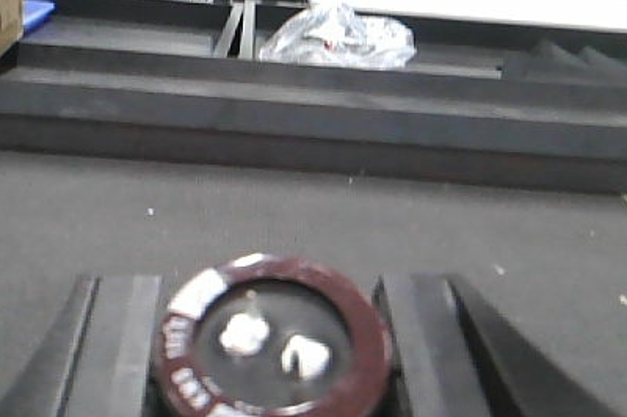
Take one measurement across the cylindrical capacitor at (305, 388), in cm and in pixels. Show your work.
Actual span ≈ 2.7 cm
Opposite edges: (160, 388), (386, 388)
Span in pixels = 386 − 160 = 226 px
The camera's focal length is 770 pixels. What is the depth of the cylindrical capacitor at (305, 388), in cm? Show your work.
Distance from the camera = focal length × actual span ÷ span in pixels = 770 × 2.7 ÷ 226 = 9.2 cm
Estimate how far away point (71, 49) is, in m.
1.046
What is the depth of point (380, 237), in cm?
68.8
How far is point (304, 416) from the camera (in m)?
0.092
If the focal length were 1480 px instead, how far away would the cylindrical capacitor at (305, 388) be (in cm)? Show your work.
Distance from the camera = focal length × actual span ÷ span in pixels = 1480 × 2.7 ÷ 226 = 17.7 cm
